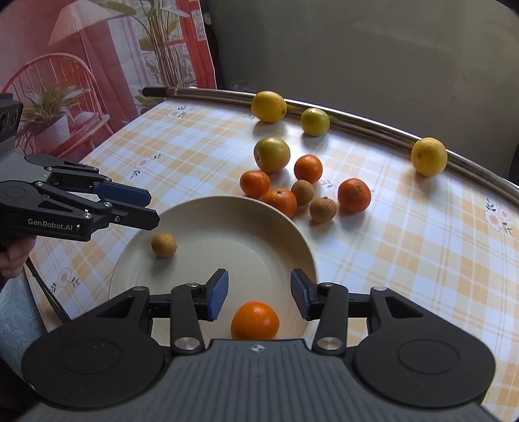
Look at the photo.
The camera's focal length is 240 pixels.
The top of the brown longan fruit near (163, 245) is 27 millimetres above the tabletop.
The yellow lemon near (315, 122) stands 39 millimetres high.
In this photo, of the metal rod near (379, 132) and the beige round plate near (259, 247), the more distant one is the metal rod.
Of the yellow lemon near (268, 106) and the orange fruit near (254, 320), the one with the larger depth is the yellow lemon.
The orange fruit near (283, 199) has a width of 34 millimetres.
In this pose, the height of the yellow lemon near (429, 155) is 53 millimetres.
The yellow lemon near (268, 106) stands 53 millimetres high.
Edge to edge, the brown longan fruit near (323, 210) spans 29 millimetres.
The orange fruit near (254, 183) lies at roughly 273 millimetres from the camera.
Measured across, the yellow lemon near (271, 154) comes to 46 millimetres.
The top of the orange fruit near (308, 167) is 31 millimetres above the tabletop.
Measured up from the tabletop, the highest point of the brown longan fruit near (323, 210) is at 23 millimetres.
